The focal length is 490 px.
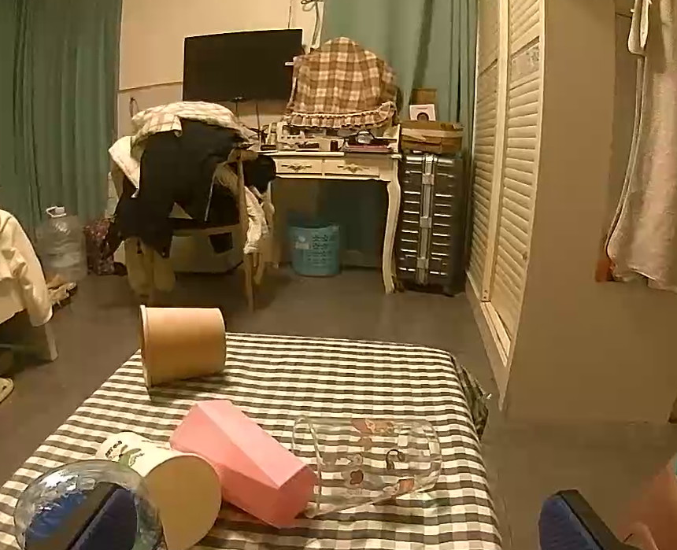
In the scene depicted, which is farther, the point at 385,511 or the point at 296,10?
the point at 296,10

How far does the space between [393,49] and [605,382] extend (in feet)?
6.878

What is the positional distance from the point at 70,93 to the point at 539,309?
10.941 feet

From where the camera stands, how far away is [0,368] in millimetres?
1473

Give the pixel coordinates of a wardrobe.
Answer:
(561, 136)

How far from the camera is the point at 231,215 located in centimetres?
200.1

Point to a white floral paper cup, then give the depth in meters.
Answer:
[175, 490], 0.266 meters

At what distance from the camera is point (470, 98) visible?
2545mm

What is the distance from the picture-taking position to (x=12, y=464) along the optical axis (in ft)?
3.339

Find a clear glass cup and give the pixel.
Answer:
[372, 463]

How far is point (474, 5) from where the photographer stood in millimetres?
2375

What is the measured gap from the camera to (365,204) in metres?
2.713

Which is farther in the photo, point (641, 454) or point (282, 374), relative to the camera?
point (641, 454)

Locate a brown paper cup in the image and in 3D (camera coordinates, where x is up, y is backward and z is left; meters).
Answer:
(181,345), at (-0.069, -0.475, 0.161)

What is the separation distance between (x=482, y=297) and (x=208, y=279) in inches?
56.17

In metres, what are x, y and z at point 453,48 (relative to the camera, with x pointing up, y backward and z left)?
(1.301, -2.487, -0.637)

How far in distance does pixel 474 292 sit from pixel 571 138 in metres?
1.186

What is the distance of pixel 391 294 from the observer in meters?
2.453

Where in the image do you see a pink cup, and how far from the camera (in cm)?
[254,463], 29.6 cm

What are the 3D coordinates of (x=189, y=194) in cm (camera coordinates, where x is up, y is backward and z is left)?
(29.4, -165.1, 52.2)

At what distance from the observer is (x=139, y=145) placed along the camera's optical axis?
68.22 inches

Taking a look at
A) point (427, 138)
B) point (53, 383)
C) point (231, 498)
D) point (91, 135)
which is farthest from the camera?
point (91, 135)
